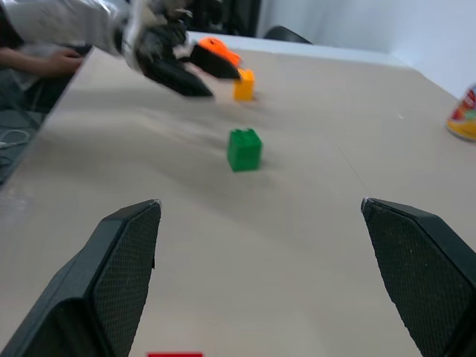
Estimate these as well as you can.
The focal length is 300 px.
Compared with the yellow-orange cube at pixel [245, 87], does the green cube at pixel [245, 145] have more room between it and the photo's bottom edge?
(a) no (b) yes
a
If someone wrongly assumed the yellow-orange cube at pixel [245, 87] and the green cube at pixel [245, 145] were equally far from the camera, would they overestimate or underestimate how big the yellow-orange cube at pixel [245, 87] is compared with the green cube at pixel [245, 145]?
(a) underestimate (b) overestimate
a
